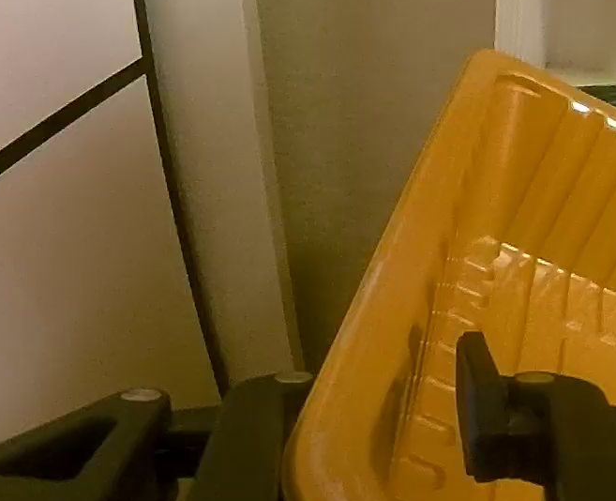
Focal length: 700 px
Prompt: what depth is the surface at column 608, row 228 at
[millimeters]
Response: 249mm

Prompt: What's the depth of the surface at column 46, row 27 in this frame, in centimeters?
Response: 32.9cm

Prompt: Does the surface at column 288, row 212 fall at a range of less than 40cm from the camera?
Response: no

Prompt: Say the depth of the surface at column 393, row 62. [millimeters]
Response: 410mm

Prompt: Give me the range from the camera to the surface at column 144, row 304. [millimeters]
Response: 461mm

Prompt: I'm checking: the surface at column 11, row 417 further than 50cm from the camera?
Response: no

